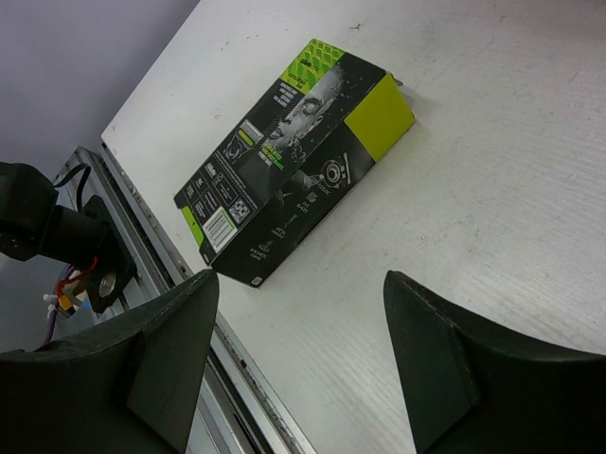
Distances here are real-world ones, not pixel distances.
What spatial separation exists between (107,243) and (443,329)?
0.45 meters

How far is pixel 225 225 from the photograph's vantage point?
0.875 feet

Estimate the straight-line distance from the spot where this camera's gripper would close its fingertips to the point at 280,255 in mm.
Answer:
140

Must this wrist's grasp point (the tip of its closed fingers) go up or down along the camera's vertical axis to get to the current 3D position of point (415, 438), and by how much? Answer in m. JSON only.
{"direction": "down", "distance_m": 0.044}

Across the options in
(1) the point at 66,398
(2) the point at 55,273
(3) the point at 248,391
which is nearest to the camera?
(1) the point at 66,398

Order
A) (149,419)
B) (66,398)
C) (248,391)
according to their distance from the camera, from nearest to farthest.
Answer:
1. (66,398)
2. (149,419)
3. (248,391)

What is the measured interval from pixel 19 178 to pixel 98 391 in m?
0.41

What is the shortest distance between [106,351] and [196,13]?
0.68m

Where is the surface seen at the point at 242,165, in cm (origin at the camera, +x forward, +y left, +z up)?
(28.4, 4.4, 4.6)

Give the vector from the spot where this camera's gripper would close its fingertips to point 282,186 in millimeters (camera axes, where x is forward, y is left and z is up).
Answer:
(102, 10, 45)

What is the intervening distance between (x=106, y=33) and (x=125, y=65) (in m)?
0.06

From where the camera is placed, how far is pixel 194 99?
496 millimetres

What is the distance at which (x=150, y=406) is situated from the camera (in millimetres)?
85

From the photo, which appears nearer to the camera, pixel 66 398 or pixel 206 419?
pixel 66 398

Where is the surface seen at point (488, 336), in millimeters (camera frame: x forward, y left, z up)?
(79, -40, -24)

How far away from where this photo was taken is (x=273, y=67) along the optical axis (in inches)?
16.50

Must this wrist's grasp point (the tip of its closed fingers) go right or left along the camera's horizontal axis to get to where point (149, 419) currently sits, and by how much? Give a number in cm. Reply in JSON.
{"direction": "left", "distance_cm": 3.2}

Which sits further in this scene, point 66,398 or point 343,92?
point 343,92

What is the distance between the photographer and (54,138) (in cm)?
64.5

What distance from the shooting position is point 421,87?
0.29 metres

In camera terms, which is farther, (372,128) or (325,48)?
(325,48)

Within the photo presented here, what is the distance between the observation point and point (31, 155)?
0.64 metres

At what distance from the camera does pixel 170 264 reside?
384 millimetres

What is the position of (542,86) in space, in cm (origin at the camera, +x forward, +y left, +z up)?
(23.4, -15.3, 8.9)

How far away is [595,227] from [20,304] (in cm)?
67.8

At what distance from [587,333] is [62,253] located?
1.563ft

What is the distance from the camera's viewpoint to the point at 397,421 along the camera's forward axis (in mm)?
204
